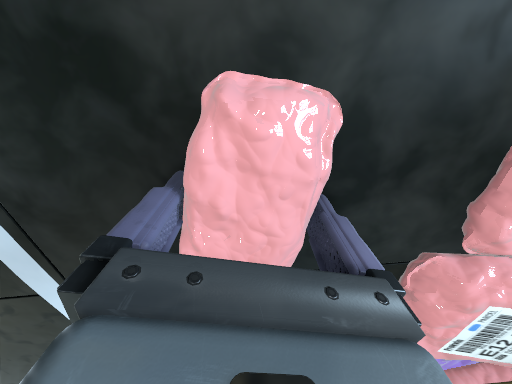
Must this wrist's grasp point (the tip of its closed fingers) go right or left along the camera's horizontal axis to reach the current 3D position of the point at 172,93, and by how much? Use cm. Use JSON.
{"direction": "left", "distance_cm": 4.8}

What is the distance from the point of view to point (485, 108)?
12.8 cm

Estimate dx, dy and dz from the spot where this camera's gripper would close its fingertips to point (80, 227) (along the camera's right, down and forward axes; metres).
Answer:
(-0.148, 0.026, 0.012)

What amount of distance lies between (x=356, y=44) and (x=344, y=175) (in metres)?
0.083

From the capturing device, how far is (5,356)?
266 mm

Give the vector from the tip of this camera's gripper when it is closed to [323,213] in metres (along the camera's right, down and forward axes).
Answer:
(0.049, 0.009, -0.026)

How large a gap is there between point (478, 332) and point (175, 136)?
0.967 feet

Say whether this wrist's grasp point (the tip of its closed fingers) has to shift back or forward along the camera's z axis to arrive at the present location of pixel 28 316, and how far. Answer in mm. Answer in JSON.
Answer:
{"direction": "forward", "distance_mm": 71}

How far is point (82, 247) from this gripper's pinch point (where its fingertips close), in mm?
164

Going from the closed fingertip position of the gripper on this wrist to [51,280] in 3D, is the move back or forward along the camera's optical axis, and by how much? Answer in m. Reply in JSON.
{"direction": "forward", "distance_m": 0.042}

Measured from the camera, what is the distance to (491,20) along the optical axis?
0.349 ft

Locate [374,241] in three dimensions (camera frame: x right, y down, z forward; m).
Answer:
(0.113, 0.047, 0.183)

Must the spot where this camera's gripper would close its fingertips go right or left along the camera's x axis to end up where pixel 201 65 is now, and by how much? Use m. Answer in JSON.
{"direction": "left", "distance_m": 0.028}

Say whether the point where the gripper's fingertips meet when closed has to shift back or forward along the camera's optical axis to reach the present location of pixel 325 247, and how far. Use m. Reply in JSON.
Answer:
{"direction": "back", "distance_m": 0.033}

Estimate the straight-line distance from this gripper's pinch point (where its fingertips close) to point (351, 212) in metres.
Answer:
0.088

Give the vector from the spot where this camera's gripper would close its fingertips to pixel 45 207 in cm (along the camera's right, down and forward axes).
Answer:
(-16.7, 0.8, 0.2)

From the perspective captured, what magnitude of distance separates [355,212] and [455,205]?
0.086 metres

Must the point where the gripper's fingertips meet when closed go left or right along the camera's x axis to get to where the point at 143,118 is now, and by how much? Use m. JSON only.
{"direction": "left", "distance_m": 0.070}

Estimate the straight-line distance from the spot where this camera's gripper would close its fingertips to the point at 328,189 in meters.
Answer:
0.063

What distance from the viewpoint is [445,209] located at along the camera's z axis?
0.548ft
